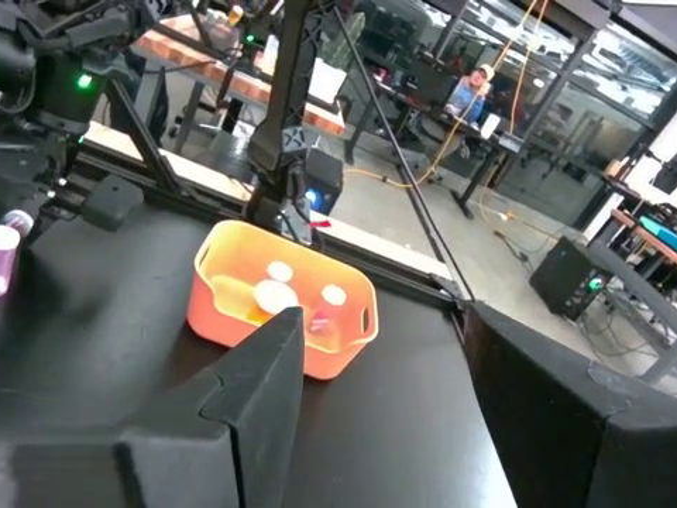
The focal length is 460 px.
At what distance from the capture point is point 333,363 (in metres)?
0.48

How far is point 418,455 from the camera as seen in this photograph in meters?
0.47

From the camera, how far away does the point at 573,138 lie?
15.102 feet

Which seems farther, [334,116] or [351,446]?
[334,116]

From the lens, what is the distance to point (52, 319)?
1.363 ft

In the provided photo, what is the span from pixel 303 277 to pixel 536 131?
4.69 meters

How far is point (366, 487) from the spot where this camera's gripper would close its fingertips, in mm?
357

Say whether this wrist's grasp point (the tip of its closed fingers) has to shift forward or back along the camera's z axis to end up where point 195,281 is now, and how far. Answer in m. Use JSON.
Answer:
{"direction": "forward", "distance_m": 0.335}

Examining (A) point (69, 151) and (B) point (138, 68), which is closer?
(A) point (69, 151)

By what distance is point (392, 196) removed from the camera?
387.9cm

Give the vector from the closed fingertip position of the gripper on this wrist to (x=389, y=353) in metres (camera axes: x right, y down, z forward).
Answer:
(0.054, 0.112, 0.491)

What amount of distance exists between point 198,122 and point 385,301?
1.70 m

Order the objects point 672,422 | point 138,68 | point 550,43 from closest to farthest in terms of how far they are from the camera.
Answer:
1. point 672,422
2. point 138,68
3. point 550,43

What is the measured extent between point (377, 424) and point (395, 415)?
31 mm

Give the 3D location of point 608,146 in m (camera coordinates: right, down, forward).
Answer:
(2.795, -1.117, 4.627)

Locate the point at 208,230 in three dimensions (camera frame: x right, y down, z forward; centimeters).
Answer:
(-18.4, -3.3, 65.4)

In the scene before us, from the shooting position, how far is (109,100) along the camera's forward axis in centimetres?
60.8

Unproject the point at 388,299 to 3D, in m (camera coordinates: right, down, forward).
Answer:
(0.078, 0.071, 0.714)

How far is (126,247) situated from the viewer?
0.54 m

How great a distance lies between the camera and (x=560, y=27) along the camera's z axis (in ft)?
13.68

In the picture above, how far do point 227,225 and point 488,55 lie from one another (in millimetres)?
4377

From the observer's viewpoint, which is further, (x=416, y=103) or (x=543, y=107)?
(x=543, y=107)

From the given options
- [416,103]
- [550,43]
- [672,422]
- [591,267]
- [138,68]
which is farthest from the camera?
[550,43]

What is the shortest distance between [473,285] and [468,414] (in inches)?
103.14

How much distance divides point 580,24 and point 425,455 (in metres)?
4.89

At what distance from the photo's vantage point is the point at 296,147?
0.63m

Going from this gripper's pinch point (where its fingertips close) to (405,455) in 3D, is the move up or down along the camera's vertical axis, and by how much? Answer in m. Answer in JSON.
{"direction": "down", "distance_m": 0.185}
